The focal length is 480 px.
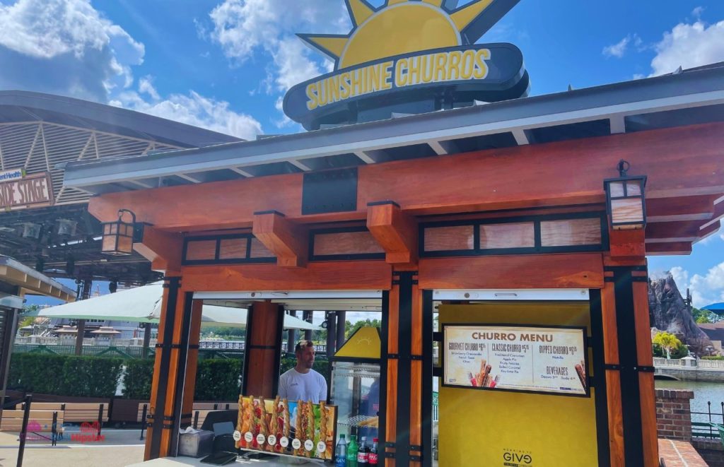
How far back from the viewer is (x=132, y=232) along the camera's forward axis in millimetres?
5273

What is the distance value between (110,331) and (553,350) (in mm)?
58312

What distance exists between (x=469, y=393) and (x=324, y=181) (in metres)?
2.51

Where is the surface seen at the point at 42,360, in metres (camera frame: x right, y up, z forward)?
(-8.75, -3.48, 13.06)

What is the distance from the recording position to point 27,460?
731 centimetres

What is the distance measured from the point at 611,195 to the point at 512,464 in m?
2.66

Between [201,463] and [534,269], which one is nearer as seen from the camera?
[534,269]

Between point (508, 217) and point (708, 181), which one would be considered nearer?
point (708, 181)

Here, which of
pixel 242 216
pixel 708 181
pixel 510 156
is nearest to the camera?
pixel 708 181

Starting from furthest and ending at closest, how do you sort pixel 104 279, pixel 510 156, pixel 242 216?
pixel 104 279 > pixel 242 216 > pixel 510 156

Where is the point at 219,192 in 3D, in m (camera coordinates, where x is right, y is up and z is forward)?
(-1.50, 0.43, 5.04)

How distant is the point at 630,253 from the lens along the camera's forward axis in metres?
3.71

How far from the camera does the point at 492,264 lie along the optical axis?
13.9 feet

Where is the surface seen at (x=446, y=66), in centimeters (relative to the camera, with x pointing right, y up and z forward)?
(85, 168, 480)

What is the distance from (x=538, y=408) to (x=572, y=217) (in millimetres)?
1796

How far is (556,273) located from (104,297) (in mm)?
11040

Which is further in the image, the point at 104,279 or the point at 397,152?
the point at 104,279

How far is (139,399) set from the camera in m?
11.4

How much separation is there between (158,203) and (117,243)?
1.98ft

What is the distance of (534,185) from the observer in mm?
3766

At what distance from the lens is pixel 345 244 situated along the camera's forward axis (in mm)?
5000

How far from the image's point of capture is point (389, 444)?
433 centimetres

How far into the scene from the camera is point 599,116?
3.17 m
